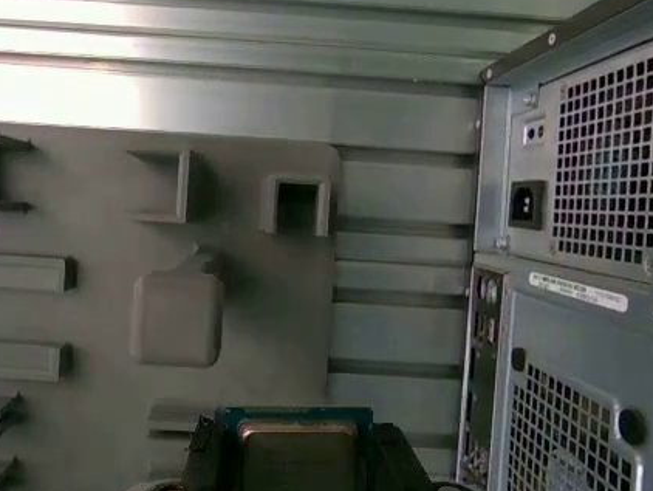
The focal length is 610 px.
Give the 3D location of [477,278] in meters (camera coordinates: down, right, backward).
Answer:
(0.017, 0.080, -0.338)

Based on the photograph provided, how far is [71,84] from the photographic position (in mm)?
323

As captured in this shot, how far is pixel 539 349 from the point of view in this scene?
267mm

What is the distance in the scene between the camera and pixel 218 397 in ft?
1.110

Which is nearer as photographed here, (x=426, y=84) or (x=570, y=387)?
(x=570, y=387)

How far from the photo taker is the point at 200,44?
0.331 metres

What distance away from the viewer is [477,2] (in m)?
0.347

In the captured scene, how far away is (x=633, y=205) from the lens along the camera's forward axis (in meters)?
0.231

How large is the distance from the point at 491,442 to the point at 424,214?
0.122 metres

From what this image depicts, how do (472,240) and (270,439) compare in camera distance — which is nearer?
(270,439)

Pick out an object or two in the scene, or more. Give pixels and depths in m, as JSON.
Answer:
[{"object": "cpu", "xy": [299, 482], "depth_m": 0.150}]

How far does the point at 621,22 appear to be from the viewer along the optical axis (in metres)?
0.221

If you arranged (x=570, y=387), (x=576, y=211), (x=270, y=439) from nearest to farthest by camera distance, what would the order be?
1. (x=270, y=439)
2. (x=570, y=387)
3. (x=576, y=211)

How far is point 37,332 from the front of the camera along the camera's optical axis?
1.057 ft

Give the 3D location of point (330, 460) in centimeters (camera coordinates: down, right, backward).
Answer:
(5.2, 0.1, -15.2)

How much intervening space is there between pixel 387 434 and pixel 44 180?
25.3 cm

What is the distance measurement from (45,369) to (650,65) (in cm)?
30.7

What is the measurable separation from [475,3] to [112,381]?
293mm
